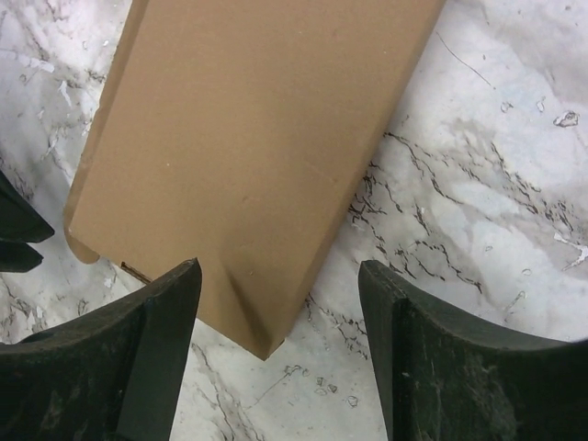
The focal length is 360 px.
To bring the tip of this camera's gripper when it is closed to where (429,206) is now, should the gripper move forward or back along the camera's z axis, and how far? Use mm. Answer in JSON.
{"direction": "forward", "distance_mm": 23}

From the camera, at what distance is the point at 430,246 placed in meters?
0.173

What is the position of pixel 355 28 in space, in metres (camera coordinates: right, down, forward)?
(0.024, -0.079, 0.147)

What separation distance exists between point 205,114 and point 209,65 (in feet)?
0.074

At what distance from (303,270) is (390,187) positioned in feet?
0.199

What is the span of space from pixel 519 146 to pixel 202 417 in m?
0.224

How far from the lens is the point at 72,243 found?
21.5cm

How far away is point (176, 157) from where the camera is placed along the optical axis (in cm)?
17.4

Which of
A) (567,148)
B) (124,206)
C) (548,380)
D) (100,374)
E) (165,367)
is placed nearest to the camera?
(548,380)

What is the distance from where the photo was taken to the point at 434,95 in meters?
0.170

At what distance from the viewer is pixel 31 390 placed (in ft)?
0.176

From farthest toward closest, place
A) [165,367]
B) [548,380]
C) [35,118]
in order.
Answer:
[35,118], [165,367], [548,380]

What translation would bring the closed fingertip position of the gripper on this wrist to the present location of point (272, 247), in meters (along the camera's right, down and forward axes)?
(-0.004, -0.007, 0.012)

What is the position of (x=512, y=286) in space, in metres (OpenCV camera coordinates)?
(0.098, 0.029, 0.163)

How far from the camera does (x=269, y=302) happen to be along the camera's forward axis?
6.40 inches

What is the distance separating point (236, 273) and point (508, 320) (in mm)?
126

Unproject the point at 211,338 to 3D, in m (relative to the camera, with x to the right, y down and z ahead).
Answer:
(-0.049, 0.068, 0.211)

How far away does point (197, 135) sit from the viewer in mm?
170

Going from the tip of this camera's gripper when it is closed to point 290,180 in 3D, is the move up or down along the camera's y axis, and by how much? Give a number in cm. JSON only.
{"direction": "up", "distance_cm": 3.6}

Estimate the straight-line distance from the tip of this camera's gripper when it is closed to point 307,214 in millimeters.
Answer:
25

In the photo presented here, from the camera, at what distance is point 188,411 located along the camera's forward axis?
218 mm

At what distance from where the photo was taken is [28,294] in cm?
25.6

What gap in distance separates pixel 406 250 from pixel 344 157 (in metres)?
0.059

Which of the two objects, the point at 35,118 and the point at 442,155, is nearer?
the point at 442,155

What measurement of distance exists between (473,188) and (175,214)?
0.142m

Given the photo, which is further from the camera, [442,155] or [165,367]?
[442,155]

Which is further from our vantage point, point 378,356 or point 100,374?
point 378,356
